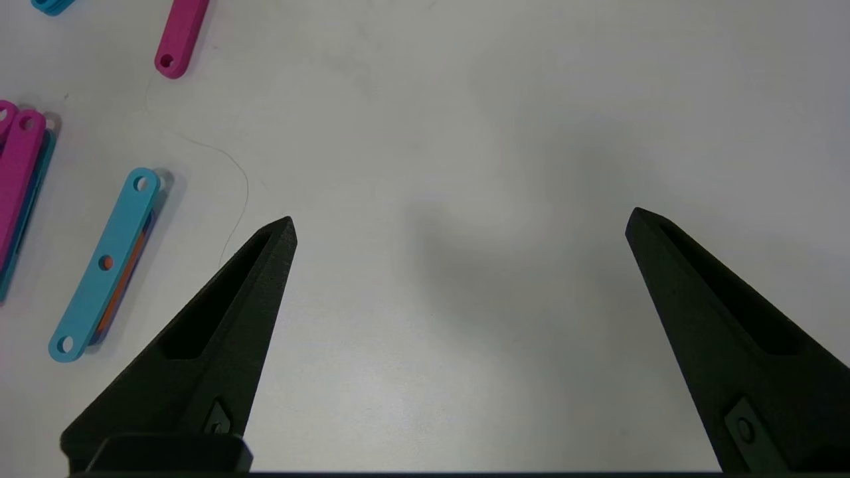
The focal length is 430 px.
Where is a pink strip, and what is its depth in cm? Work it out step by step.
Location: (184, 22)
Endpoints: (164, 31), (195, 41)
Size in the image = √((195 − 164)² + (41 − 31)²) = 33 px
True size ≈ 2.0 cm
Distance = focal length × true size ÷ size in the image = 430 × 2.0 ÷ 33 = 26.1 cm
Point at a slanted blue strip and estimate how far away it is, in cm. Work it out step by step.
Location: (134, 206)
Endpoints: (60, 361), (151, 170)
Size in the image = √((151 − 60)² + (361 − 170)²) = 212 px
True size ≈ 11.8 cm
Distance = focal length × true size ÷ size in the image = 430 × 11.8 ÷ 212 = 23.9 cm
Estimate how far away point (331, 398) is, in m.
0.235
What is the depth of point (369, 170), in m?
0.254
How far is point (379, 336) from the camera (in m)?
0.238
